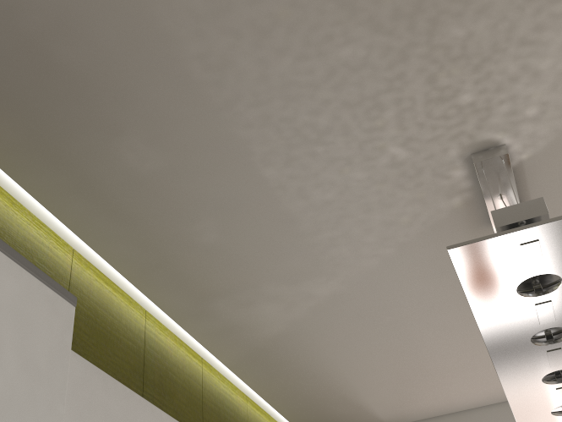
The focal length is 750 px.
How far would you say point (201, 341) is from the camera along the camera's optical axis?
10.8 ft

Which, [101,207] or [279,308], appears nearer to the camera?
[101,207]

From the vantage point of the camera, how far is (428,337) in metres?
3.45

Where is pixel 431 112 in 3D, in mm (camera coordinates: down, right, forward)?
(-291, 447, 2207)

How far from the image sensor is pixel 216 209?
8.25 feet

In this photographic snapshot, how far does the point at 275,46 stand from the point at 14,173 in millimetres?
917

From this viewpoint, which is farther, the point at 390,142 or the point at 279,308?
the point at 279,308

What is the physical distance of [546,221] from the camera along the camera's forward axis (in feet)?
4.89

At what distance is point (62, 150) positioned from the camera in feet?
7.28

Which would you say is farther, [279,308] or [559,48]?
[279,308]

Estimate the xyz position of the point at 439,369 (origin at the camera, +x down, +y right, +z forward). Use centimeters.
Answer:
(79, 79, 376)

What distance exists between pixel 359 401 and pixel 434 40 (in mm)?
2499

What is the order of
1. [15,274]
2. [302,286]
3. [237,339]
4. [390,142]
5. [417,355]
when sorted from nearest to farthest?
[15,274] → [390,142] → [302,286] → [237,339] → [417,355]

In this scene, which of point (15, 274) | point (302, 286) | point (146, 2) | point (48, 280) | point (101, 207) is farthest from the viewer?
point (302, 286)

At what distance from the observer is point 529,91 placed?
7.11ft

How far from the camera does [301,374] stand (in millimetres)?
3660

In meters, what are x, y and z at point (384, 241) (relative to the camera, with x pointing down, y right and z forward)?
(0.11, 0.38, 2.76)

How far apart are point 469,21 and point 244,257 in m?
1.24

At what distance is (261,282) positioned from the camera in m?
2.92

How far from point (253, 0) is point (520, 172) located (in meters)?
1.15

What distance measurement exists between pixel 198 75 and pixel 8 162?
26.2 inches

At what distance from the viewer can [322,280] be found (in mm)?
2952

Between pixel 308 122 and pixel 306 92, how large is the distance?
13 centimetres
